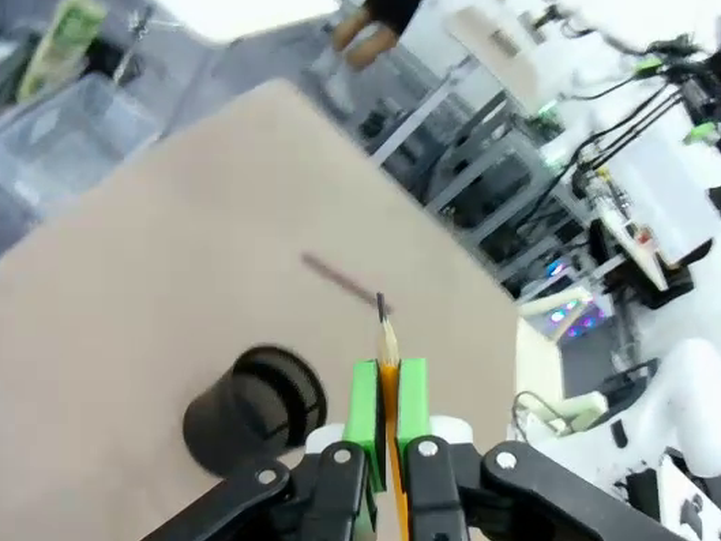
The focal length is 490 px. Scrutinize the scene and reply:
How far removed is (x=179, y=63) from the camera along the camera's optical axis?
2149 mm

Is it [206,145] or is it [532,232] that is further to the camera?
[532,232]

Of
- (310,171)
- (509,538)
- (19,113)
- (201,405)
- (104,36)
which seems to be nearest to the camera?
(509,538)

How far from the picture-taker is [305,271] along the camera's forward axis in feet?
1.925

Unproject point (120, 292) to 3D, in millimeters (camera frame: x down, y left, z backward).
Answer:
(21, 220, -417)

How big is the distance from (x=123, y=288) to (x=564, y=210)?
2527mm

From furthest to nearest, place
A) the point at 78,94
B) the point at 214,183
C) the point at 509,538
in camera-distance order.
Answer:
1. the point at 78,94
2. the point at 214,183
3. the point at 509,538

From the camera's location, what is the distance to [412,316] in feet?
2.200

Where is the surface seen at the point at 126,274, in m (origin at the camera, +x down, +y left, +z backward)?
(0.005, 0.221, -0.430)

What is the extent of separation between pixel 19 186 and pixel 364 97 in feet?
7.410

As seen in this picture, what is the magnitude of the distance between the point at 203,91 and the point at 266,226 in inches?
72.10

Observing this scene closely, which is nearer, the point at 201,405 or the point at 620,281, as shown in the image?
the point at 201,405

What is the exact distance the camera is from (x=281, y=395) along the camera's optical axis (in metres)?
0.390

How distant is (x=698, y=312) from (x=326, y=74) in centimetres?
320.5

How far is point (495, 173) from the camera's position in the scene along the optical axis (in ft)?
9.119

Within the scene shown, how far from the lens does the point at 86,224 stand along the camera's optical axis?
0.426m

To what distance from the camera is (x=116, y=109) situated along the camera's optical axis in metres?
1.571

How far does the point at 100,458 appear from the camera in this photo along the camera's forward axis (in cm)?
32.9

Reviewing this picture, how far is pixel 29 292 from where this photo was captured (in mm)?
355

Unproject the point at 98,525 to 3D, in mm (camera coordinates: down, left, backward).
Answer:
(189, 197, -298)

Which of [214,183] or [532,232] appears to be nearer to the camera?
[214,183]

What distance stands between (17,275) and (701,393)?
89.7 cm

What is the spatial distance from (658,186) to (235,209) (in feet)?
7.469
